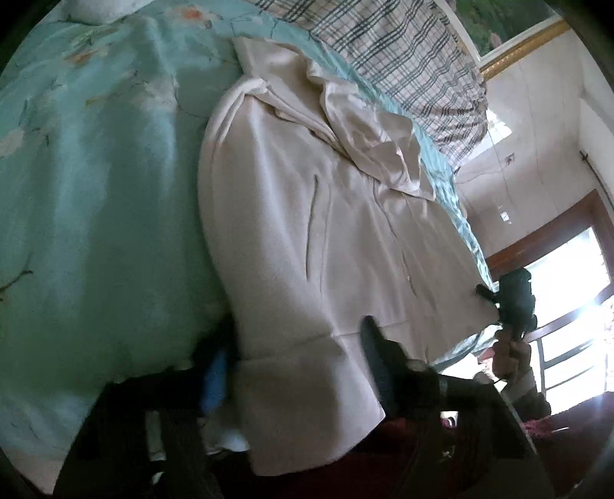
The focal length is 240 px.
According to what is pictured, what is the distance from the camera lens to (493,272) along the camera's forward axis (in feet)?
5.325

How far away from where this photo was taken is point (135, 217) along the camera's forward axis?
0.097 m

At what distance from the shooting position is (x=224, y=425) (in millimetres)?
88

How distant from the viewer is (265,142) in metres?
0.186

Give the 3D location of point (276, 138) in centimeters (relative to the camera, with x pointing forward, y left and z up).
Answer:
(20.5, 2.4, 11.4)

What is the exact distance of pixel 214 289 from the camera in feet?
0.377

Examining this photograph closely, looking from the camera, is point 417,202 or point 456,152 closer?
point 417,202

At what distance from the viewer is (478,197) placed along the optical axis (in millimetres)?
1503

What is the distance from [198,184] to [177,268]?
5.5 centimetres

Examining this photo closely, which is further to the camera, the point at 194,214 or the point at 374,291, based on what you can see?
the point at 374,291

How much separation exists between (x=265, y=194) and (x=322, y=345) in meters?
0.093

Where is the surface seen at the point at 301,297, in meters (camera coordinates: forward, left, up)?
(0.118, 0.000, -0.020)

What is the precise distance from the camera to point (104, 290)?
0.252 ft

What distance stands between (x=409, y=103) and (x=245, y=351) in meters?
0.858

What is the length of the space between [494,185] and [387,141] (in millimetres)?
1811

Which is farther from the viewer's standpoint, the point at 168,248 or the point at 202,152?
the point at 202,152

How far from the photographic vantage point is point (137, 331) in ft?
0.269

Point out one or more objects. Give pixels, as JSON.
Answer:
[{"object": "bed", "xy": [96, 192]}]
